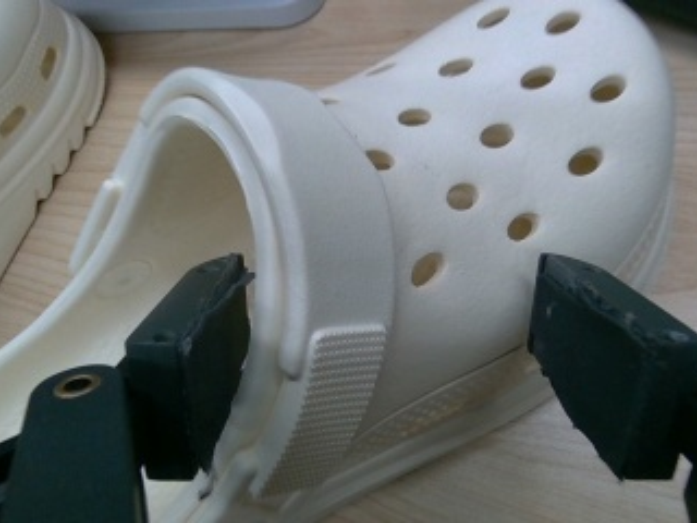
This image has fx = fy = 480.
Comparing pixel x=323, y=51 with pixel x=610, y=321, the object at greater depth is pixel x=323, y=51.
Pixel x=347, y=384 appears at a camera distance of 9 cm.
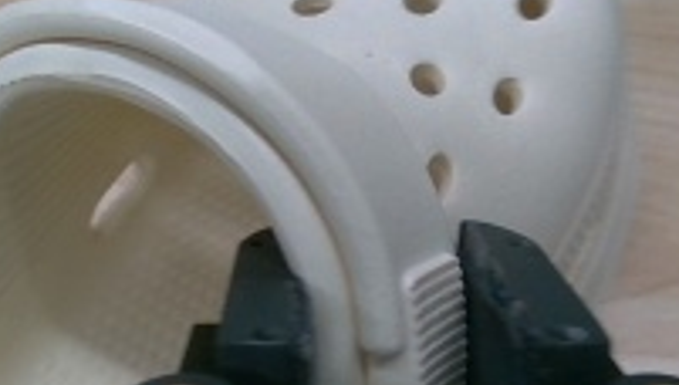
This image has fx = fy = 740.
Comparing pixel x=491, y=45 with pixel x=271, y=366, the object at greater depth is pixel x=491, y=45.
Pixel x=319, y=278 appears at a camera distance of 8 cm.
